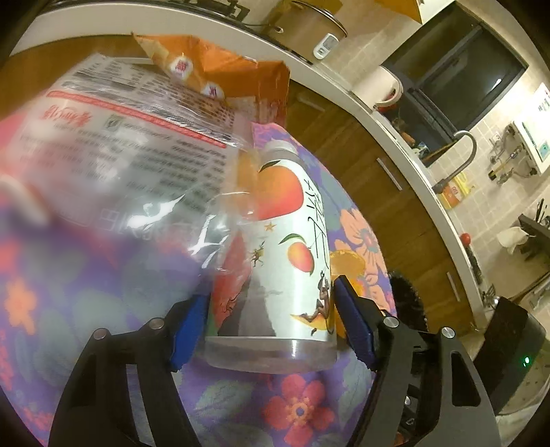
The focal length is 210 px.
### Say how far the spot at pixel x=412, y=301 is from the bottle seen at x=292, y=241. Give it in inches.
Around 21.1 in

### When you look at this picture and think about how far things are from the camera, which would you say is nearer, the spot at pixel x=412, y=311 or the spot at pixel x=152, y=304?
The spot at pixel x=152, y=304

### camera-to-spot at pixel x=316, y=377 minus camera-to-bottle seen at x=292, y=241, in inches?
Around 1.4 in

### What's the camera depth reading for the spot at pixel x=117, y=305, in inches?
Around 3.6 in

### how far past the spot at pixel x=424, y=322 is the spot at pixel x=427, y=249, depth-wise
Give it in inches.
Around 8.1 in

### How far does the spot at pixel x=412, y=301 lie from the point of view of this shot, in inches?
Around 17.8 in

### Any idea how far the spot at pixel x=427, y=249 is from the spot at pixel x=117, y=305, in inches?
Around 32.8 in

